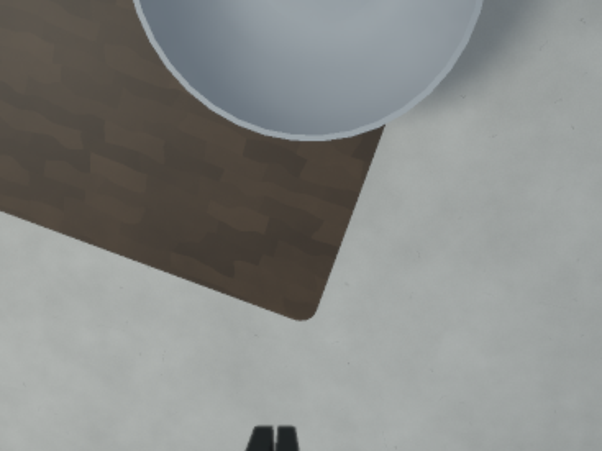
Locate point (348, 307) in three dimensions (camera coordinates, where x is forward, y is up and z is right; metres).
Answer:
(0.491, -0.049, 0.028)

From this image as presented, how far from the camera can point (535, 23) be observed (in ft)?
1.347

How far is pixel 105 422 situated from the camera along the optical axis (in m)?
0.559

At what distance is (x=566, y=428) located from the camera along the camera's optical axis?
49.4cm

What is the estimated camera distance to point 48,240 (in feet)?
1.680

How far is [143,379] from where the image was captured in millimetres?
539

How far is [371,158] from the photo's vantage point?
452mm

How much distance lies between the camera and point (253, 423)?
1.760 ft

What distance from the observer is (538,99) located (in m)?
0.424

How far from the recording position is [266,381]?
0.522 m

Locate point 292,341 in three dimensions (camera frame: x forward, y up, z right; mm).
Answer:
(507, -71, -5)
